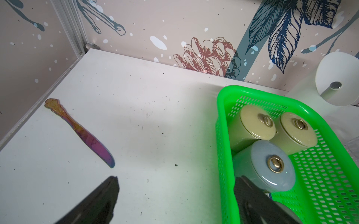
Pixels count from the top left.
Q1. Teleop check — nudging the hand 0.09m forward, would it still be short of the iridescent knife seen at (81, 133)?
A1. Yes.

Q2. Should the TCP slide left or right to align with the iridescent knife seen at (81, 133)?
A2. left

